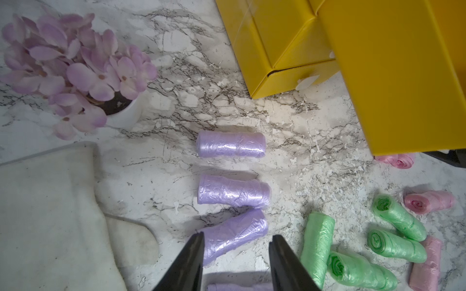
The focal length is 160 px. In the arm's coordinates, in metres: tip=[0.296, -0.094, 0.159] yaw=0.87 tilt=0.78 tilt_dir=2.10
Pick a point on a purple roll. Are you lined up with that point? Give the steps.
Purple roll: at (242, 227)
Where the gripper would land if lowered vertically: (203, 213)
Gap right in the picture ≈ 0.047 m
Gap up in the picture ≈ -0.015 m
Picture right, in the arm's axes = (cos(yaw), sin(yaw)) = (cos(0.87), sin(0.87)) = (0.645, 0.764)
Picture up, in the arm's axes = (-sin(yaw), cos(yaw)) = (-0.764, 0.645)
Move = gap right × picture right + gap up × picture up = 0.047 × (0.645, 0.764) + (-0.015) × (-0.764, 0.645) = (0.042, 0.026) m
New position = tip + move = (0.296, -0.094) + (0.042, 0.026) = (0.338, -0.068) m
Length of the move = √(0.042² + 0.026²) = 0.049 m
Lined up (within 0.02 m)? 0.049 ≥ 0.02, so no
